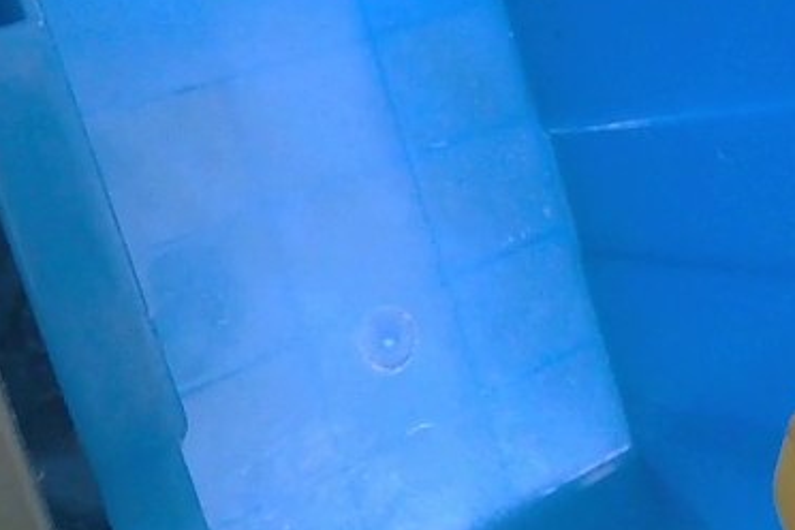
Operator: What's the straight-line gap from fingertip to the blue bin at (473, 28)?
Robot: The distance from the fingertips to the blue bin at (473, 28) is 6.1 inches.
